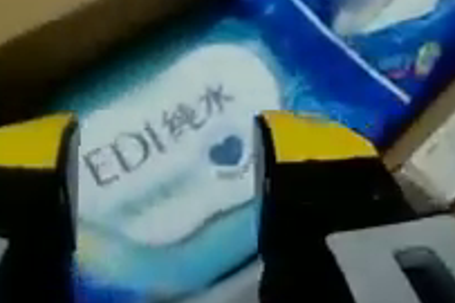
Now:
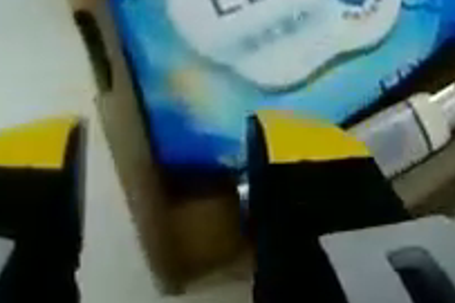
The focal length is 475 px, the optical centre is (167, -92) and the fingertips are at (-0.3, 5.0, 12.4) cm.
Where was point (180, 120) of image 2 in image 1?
[79, 277]
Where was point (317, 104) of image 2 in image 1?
[200, 259]
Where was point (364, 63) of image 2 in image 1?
[241, 219]
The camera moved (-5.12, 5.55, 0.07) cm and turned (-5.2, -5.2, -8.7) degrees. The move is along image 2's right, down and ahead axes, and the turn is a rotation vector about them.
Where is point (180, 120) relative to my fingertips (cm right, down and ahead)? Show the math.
In image 1: (79, 277)
Lens distortion: too large to triangulate
Depth by eye ≈ 16.9 cm
Right of the camera ≈ 0.5 cm
Down from the camera ≈ 8.1 cm
Offset = (right, down, depth) − fingertips = (0.5, 8.1, 16.9) − (-0.3, 5.0, 12.4) = (0.8, 3.1, 4.5) cm
Would closing now pinch that exact spot? no
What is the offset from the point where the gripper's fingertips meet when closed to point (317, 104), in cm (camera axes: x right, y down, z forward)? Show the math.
In image 1: (200, 259)
Lens distortion: too large to triangulate
Depth by eye ≈ 17.3 cm
Right of the camera ≈ 6.0 cm
Down from the camera ≈ 7.9 cm
Offset = (right, down, depth) − fingertips = (6.0, 7.9, 17.3) − (-0.3, 5.0, 12.4) = (6.3, 2.9, 4.9) cm
Would closing now pinch that exact spot? no
